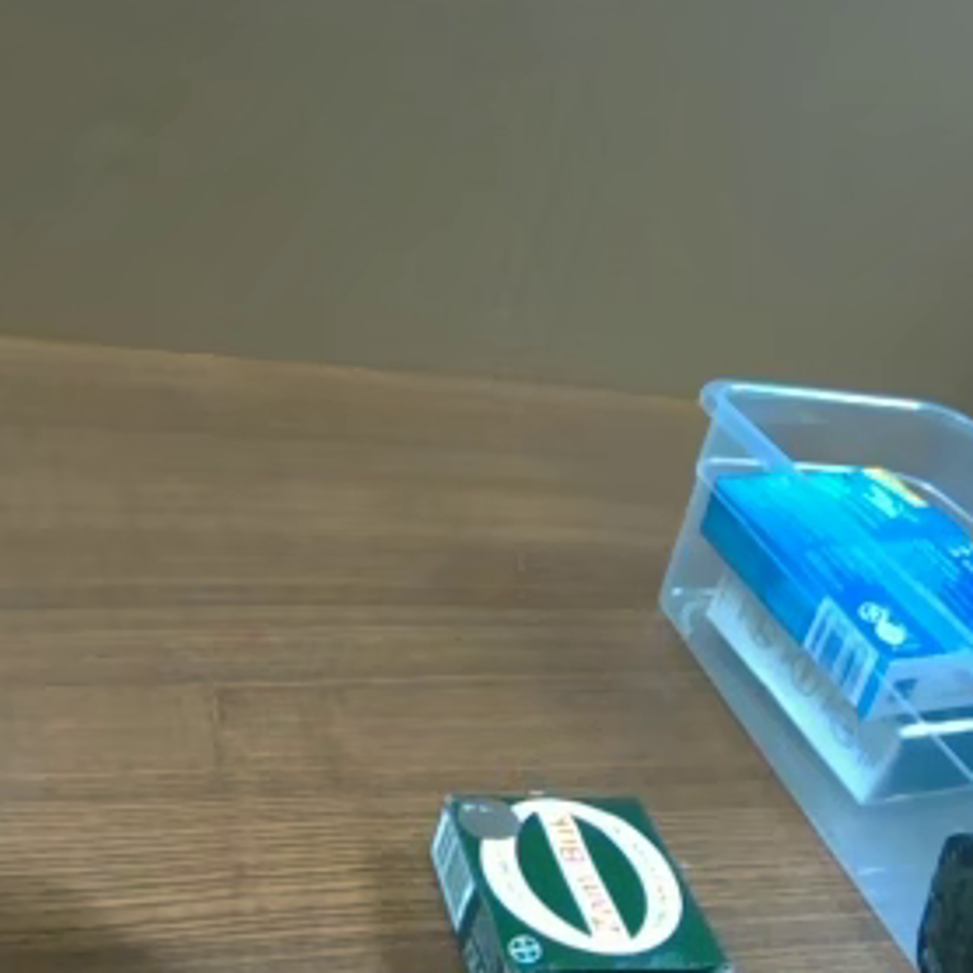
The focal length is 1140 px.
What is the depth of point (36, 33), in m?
0.52
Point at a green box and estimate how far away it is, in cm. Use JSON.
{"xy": [586, 943], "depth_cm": 28.6}
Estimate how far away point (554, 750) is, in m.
0.39
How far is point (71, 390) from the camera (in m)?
0.56
